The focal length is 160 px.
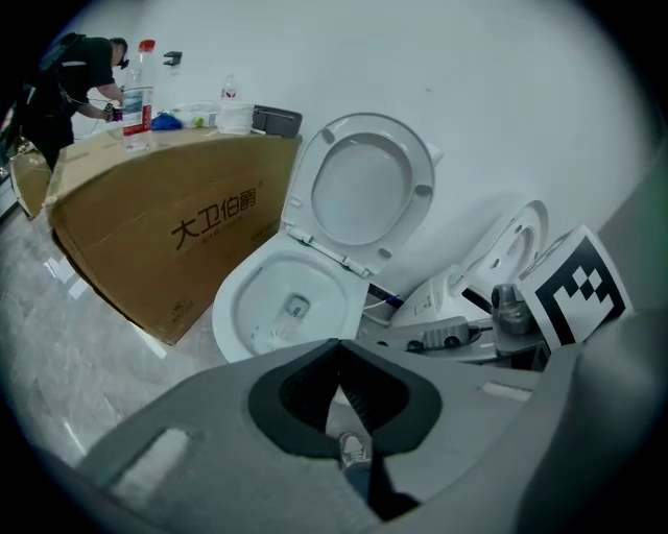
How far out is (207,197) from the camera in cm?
34.3

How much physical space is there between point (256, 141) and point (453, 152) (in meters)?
0.70

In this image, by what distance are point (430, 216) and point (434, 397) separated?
2.448ft

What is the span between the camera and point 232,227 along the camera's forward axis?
1.687ft

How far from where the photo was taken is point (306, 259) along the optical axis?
51.2 centimetres

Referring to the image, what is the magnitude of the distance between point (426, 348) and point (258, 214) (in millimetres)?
727

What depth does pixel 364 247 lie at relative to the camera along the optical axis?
0.45 metres

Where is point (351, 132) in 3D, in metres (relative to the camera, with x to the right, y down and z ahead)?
(0.037, -0.310, 0.304)

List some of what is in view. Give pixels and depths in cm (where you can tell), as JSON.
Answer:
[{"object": "person", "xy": [74, 83]}, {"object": "bottle", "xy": [135, 94]}, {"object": "bristles", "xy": [268, 337], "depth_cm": 42.9}]

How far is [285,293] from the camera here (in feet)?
1.83

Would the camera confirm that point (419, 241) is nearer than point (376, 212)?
No

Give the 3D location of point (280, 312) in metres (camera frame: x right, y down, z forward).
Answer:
(-0.196, 0.170, 0.530)

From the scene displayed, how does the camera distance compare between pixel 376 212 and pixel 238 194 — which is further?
pixel 238 194

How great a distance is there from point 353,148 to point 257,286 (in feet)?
1.51

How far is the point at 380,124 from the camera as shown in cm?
28.1

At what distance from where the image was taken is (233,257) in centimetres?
61.4

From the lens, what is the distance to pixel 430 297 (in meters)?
0.63

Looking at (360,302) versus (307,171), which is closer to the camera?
(307,171)
